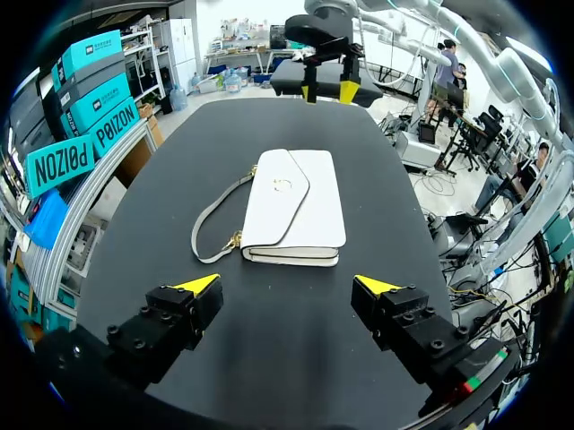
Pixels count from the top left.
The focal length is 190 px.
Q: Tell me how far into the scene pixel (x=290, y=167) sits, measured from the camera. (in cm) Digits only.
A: 29.8
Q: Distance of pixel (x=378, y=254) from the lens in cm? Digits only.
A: 27.1
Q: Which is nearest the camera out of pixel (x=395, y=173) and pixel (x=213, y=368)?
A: pixel (x=213, y=368)
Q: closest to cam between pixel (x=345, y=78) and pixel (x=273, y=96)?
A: pixel (x=345, y=78)
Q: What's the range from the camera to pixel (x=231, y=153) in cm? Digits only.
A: 42.2
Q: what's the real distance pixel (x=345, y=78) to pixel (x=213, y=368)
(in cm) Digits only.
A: 44.5
